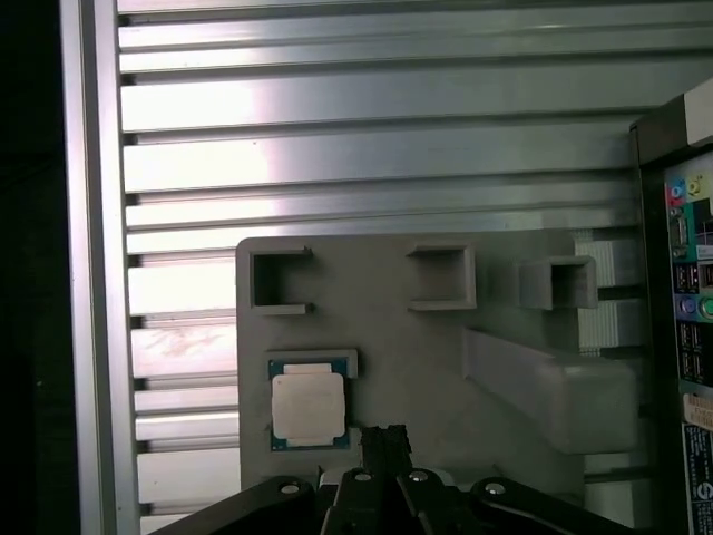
[request] What's the distance from my viewpoint to the plate @ (412,347) (cm)? A rough figure will do. Don't use digits.
[reply] twenty-eight centimetres
[request] What's the distance from my viewpoint to the cpu @ (309,406) (cm)? A rough figure will do. Don't use digits.
[reply] twenty-six centimetres
[request] What's the distance from my viewpoint to point (341,271) (cm)? A rough figure will do. Don't use digits.
[reply] twenty-eight centimetres
[request] What's the distance from my viewpoint to point (525,175) (cm)? A rough figure will do. Don't use digits.
[reply] twenty-nine centimetres
[request] What's the distance from my viewpoint to point (468,193) (cm)? A rough figure will do. Don't use digits.
[reply] twenty-nine centimetres
[request] What's the distance from my viewpoint to point (475,203) (cm)? A rough figure will do. Don't use digits.
[reply] twenty-nine centimetres
